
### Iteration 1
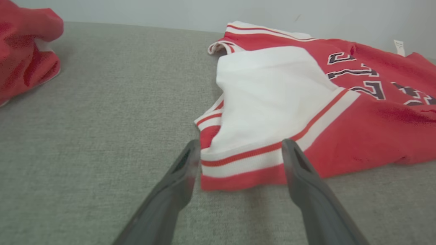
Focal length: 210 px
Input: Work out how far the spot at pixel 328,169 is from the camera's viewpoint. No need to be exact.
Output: approx. 140 millimetres
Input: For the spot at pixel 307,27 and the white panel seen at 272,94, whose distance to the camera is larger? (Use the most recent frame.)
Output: the spot at pixel 307,27

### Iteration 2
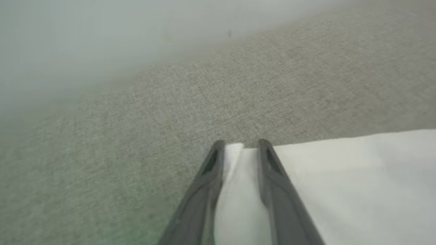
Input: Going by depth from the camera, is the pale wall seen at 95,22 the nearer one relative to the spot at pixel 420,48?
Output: no

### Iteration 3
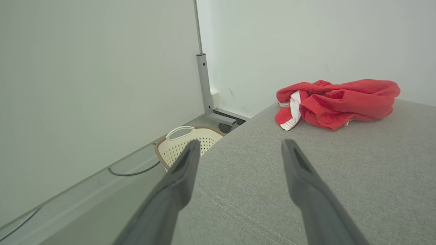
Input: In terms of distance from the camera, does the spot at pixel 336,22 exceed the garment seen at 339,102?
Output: yes

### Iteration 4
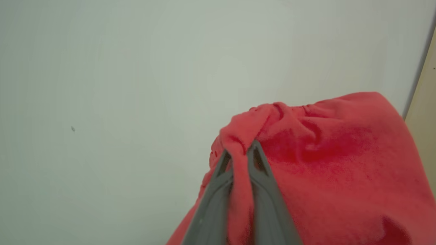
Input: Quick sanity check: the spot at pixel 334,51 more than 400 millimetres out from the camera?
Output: yes
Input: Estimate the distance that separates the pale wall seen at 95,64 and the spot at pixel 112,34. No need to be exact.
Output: approx. 55 millimetres
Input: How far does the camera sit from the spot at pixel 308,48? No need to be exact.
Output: approx. 586 millimetres
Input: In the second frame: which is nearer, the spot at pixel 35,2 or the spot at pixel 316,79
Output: the spot at pixel 316,79
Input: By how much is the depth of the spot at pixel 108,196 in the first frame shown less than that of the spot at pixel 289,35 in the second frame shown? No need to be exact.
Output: 30 millimetres
